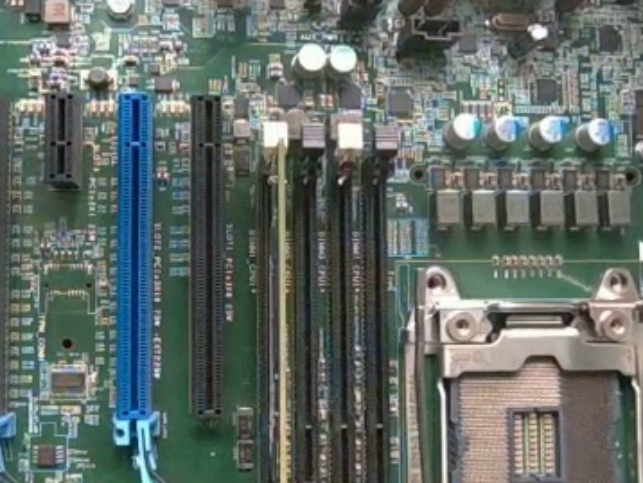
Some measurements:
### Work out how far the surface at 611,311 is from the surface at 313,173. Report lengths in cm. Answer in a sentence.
The surface at 611,311 and the surface at 313,173 sit about 9.7 cm from each other.

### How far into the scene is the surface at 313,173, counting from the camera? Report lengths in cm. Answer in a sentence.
In this image, the depth of the surface at 313,173 is roughly 20.3 cm.

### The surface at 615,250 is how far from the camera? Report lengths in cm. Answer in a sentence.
The surface at 615,250 appears at a camera distance of 22.6 cm.

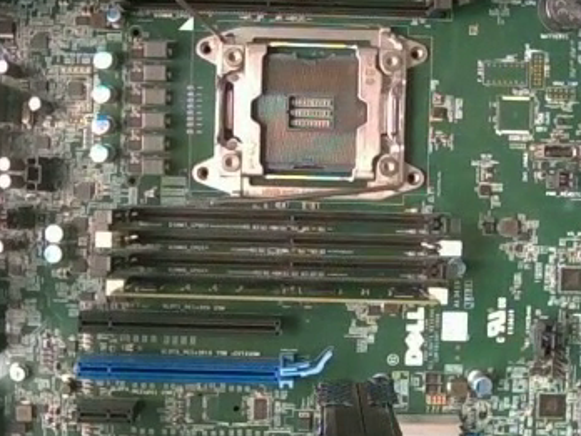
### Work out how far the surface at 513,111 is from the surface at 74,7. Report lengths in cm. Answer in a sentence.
The surface at 513,111 and the surface at 74,7 sit about 20.5 cm from each other.

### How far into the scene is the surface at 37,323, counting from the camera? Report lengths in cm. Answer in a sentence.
In this image, the depth of the surface at 37,323 is roughly 30.7 cm.

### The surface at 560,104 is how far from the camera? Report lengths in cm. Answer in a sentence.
The surface at 560,104 appears at a camera distance of 29.3 cm.

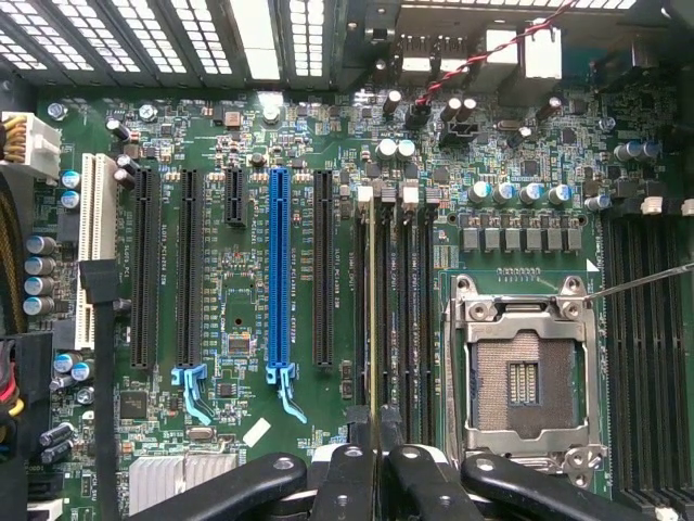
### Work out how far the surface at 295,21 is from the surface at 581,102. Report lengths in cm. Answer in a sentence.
The surface at 295,21 and the surface at 581,102 sit about 15.4 cm from each other.

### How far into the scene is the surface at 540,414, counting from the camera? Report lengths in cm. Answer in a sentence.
In this image, the depth of the surface at 540,414 is roughly 20.3 cm.

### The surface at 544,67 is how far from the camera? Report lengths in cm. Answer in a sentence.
The surface at 544,67 appears at a camera distance of 18.8 cm.

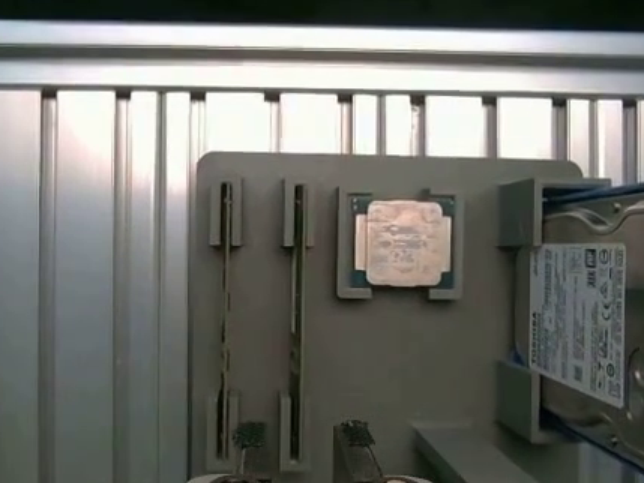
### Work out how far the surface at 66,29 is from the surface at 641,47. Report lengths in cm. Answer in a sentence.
The surface at 66,29 and the surface at 641,47 sit about 31.7 cm from each other.

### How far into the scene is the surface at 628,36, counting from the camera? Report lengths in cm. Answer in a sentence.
In this image, the depth of the surface at 628,36 is roughly 34.4 cm.

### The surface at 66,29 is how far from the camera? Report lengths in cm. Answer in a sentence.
The surface at 66,29 appears at a camera distance of 30.4 cm.

